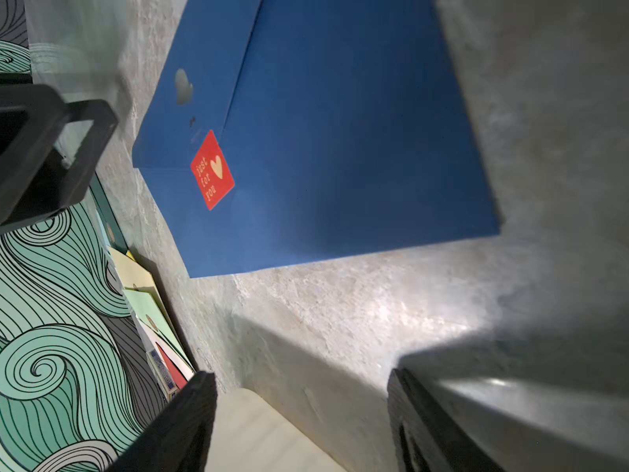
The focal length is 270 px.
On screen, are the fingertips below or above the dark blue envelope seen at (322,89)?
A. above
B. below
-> B.
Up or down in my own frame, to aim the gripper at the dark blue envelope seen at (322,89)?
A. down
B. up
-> B.
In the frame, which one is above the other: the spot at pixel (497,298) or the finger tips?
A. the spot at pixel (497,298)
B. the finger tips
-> A.
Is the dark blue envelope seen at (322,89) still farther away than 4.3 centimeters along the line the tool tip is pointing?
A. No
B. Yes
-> A.
